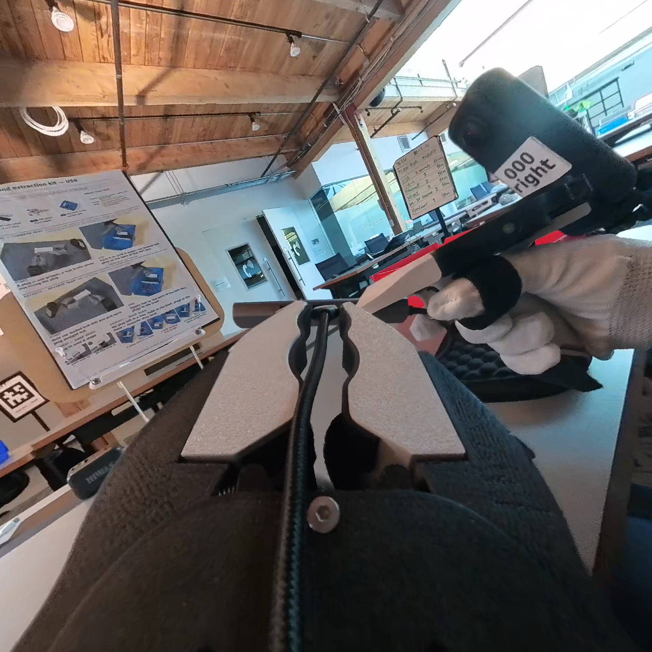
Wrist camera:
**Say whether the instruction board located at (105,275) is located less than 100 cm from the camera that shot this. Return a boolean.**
True

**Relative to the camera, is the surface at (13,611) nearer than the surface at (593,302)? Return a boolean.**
False

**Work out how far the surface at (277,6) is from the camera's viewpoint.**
278.9 cm or so.

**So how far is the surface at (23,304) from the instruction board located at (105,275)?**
13.3 cm

